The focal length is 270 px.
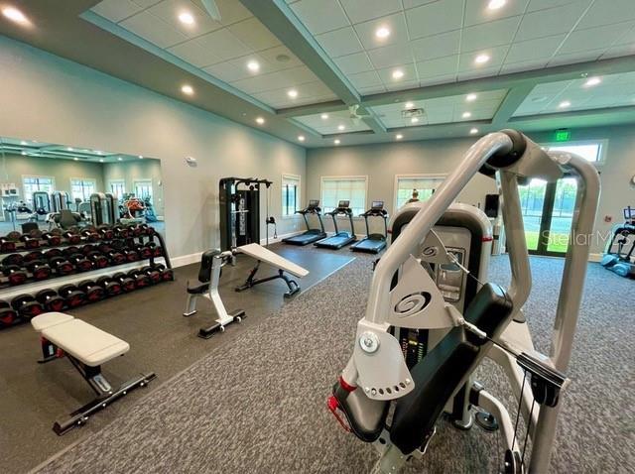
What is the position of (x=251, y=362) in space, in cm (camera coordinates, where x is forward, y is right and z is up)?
(240, -59, -113)

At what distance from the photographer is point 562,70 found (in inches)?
146

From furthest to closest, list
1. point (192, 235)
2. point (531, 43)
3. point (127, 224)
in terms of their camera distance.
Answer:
point (192, 235), point (127, 224), point (531, 43)

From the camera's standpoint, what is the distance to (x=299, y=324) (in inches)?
122

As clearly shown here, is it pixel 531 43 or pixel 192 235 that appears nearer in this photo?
pixel 531 43

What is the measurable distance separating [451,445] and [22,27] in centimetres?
553

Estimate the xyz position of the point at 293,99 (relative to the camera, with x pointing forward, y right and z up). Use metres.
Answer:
(5.31, -0.48, 2.73)

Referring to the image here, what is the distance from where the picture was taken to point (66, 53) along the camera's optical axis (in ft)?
11.3

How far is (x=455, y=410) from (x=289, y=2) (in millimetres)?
3807

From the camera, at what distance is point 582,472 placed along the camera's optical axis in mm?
1496

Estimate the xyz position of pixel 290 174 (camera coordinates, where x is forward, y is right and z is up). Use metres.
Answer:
(8.91, -0.91, 2.10)

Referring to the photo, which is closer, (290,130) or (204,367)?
(204,367)

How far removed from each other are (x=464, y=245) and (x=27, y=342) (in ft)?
13.4

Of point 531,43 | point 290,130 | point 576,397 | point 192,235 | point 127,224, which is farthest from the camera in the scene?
point 290,130

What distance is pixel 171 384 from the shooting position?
83.4 inches

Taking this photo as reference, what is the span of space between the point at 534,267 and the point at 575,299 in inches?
234

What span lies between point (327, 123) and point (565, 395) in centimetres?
656

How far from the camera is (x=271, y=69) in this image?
409cm

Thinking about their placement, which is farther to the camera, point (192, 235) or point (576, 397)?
point (192, 235)

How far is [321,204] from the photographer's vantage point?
9.79m

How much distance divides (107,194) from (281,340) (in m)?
3.70

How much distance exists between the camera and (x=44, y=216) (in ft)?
11.8

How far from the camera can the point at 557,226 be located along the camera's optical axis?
270 inches
